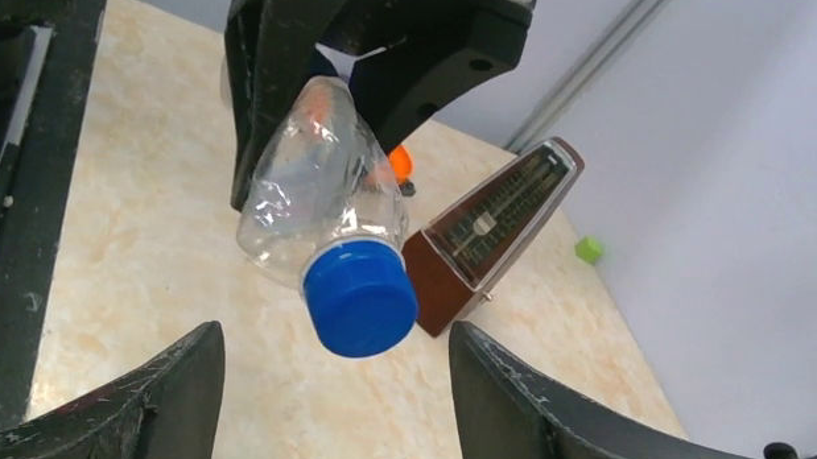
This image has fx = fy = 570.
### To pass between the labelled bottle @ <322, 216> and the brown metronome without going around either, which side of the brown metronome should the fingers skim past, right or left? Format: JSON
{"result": "left"}

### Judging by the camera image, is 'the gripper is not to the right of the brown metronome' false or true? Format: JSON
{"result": "true"}

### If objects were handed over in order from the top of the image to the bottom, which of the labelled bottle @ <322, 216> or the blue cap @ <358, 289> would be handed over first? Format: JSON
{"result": "the labelled bottle"}

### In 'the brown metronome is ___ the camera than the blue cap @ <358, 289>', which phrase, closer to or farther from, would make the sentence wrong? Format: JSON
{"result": "closer to"}

